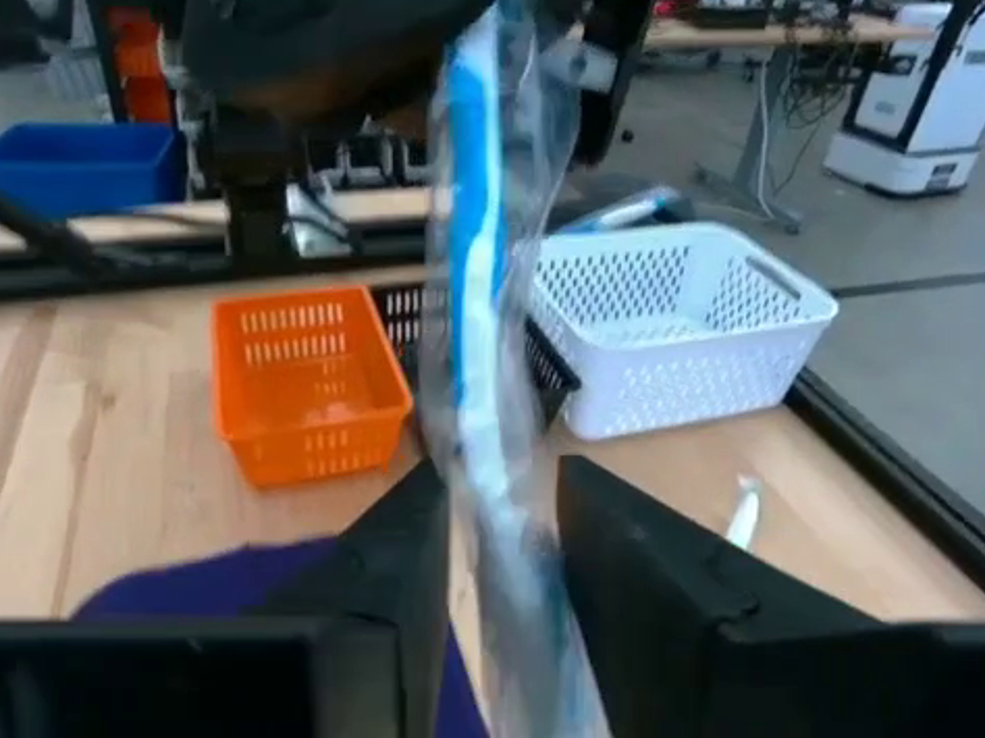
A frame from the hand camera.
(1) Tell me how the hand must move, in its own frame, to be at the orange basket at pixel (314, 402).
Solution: Left 3.8 inches, down 5.4 inches, forward 13.7 inches.
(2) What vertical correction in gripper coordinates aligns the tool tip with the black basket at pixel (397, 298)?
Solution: Down 3.0 inches.
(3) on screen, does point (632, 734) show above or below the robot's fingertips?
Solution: Below.
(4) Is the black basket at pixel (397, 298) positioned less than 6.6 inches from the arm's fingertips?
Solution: No.
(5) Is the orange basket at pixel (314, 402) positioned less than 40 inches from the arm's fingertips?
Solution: Yes.
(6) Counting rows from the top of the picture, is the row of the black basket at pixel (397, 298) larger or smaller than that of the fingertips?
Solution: Smaller.
